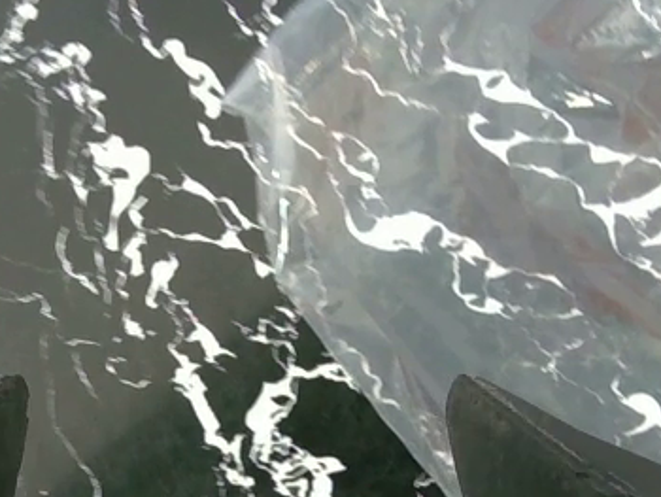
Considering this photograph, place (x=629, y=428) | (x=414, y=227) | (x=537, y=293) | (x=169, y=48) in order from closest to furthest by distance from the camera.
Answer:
(x=629, y=428) < (x=537, y=293) < (x=414, y=227) < (x=169, y=48)

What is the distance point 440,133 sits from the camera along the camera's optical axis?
283mm

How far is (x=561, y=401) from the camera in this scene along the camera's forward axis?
0.238 m

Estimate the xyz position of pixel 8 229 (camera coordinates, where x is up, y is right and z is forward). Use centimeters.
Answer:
(1.0, -16.0, 35.4)

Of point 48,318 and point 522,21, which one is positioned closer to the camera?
point 522,21

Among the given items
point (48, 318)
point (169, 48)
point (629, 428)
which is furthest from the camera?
point (169, 48)

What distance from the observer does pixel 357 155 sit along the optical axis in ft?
0.960

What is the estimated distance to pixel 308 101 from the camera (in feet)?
1.015

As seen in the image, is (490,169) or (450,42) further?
(450,42)

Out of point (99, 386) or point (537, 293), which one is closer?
point (537, 293)

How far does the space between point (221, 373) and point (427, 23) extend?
15.8 cm

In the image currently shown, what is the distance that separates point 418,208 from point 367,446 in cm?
8.7

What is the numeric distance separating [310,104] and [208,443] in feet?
0.465

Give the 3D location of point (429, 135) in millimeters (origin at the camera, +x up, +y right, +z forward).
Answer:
(42, 36, 284)

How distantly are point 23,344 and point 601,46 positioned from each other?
0.266 metres

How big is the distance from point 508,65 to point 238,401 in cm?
15.9

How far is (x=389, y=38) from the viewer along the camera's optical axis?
0.997ft

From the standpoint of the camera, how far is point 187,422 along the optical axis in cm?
28.4

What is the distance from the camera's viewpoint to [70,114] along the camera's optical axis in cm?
36.1

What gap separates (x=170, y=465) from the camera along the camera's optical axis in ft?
0.919

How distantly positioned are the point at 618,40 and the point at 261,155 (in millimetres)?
136

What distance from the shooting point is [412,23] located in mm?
302

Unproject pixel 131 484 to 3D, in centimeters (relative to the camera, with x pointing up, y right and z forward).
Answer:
(-9.5, -8.0, 28.4)
